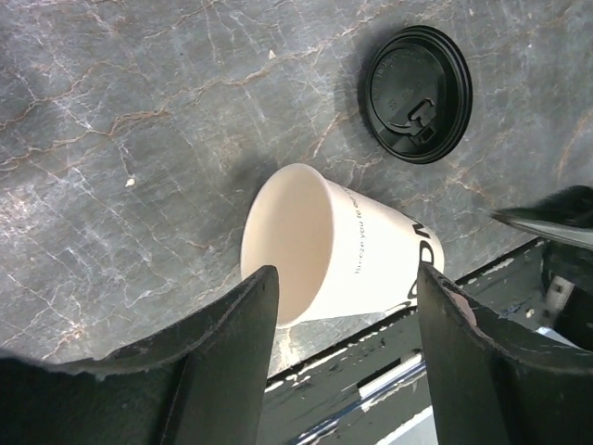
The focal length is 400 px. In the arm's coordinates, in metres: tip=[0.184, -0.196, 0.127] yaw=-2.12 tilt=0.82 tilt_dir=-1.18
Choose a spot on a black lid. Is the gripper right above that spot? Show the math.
Black lid: pixel (417, 99)
Where the gripper would land: (248, 216)
Offset right in the picture ≈ 0.132 m
Offset up in the picture ≈ 0.070 m
Picture right, in the arm's axes = (cos(yaw), sin(yaw)) = (cos(-2.12), sin(-2.12)) = (-0.522, -0.853)
Picture up, in the arm's axes = (-sin(yaw), cos(yaw)) = (0.853, -0.522)
Move = offset right * picture right + offset up * picture up = 0.132 * (-0.522, -0.853) + 0.070 * (0.853, -0.522) = (-0.009, -0.149) m
Goal = tip + move = (0.184, -0.196) + (-0.009, -0.149) = (0.175, -0.345) m
Distance to move = sqrt((-0.009)^2 + (-0.149)^2) = 0.149 m
Lined up (within 0.02 m)? 0.149 >= 0.02, so no
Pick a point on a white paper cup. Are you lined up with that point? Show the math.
White paper cup: pixel (346, 247)
Where the gripper would land: (248, 216)
Offset right in the picture ≈ 0.024 m
Offset up in the picture ≈ -0.005 m
Picture right, in the arm's axes = (cos(yaw), sin(yaw)) = (cos(-2.12), sin(-2.12)) = (-0.522, -0.853)
Picture up, in the arm's axes = (-sin(yaw), cos(yaw)) = (0.853, -0.522)
Move = offset right * picture right + offset up * picture up = 0.024 * (-0.522, -0.853) + (-0.005) * (0.853, -0.522) = (-0.017, -0.018) m
Goal = tip + move = (0.184, -0.196) + (-0.017, -0.018) = (0.167, -0.214) m
Distance to move = sqrt((-0.017)^2 + (-0.018)^2) = 0.025 m
Lined up (within 0.02 m)? 0.025 >= 0.02, so no
